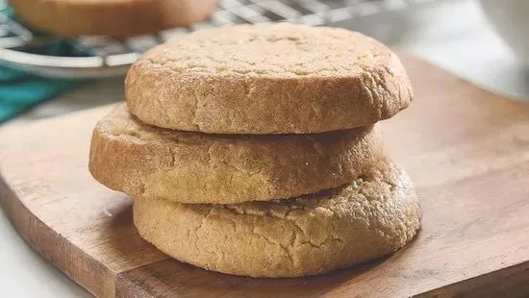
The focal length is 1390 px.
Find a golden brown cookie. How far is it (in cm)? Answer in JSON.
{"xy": [225, 162], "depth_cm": 35.9}
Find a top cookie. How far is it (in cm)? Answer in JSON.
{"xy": [267, 81], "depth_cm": 36.0}
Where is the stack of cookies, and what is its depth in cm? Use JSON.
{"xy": [263, 150], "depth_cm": 36.0}
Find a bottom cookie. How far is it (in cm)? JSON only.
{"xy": [289, 228], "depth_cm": 36.1}
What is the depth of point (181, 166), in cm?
36.1
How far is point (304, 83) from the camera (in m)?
0.36
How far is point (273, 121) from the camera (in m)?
0.36
